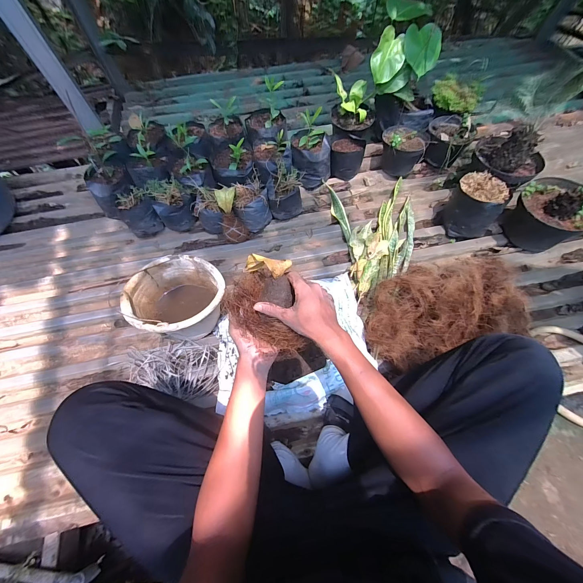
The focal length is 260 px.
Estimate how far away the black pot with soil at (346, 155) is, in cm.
105.7
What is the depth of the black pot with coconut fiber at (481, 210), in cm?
89.6
